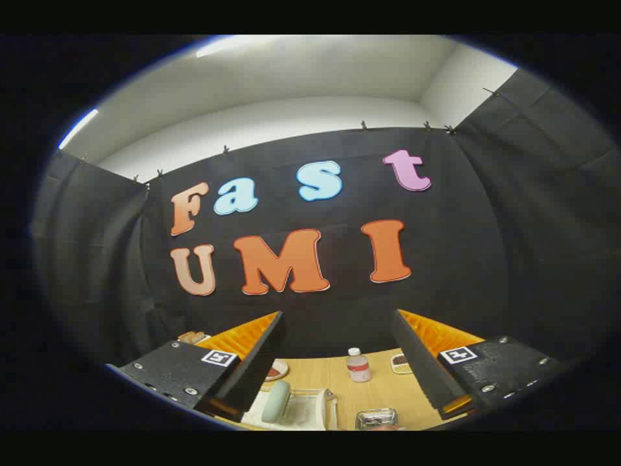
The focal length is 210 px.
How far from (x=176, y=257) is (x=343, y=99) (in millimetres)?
1723

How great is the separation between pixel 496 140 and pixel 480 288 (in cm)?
80.6

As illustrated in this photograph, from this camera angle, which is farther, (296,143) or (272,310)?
(296,143)

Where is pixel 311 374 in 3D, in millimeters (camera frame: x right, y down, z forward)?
(-13, 579, 600)

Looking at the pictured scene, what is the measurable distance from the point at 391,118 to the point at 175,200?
1.589 m

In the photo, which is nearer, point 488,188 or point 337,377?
point 337,377

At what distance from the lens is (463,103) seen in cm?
100.8

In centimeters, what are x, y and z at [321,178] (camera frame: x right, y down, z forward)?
(4.2, -25.0, 81.9)

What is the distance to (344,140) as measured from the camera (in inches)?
33.73

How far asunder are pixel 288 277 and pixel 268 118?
1337 mm

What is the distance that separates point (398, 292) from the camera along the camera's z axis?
0.686 metres

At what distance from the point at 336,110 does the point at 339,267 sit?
4.469ft

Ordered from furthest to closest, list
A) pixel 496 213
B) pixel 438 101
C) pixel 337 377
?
pixel 438 101, pixel 496 213, pixel 337 377

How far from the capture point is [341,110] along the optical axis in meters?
1.357

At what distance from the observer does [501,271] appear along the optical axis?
63.5 cm

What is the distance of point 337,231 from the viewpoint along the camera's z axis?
762 mm

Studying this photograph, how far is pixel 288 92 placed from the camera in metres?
1.377

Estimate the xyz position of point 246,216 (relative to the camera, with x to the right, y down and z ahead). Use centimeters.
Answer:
(-25.9, -7.7, 82.4)

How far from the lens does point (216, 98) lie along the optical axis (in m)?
1.262

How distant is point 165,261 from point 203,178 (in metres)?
0.486

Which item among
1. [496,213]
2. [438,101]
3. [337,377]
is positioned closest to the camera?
[337,377]

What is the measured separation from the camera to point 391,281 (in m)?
0.699

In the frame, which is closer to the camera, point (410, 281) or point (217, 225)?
point (410, 281)
